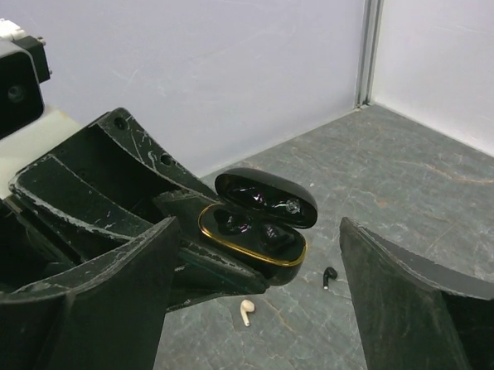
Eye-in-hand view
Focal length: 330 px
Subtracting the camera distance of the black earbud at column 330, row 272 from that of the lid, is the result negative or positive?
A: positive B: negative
B
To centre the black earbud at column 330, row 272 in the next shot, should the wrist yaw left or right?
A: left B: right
B
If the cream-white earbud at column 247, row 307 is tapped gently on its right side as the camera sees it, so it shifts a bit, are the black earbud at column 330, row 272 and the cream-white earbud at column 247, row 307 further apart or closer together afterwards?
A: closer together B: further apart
B
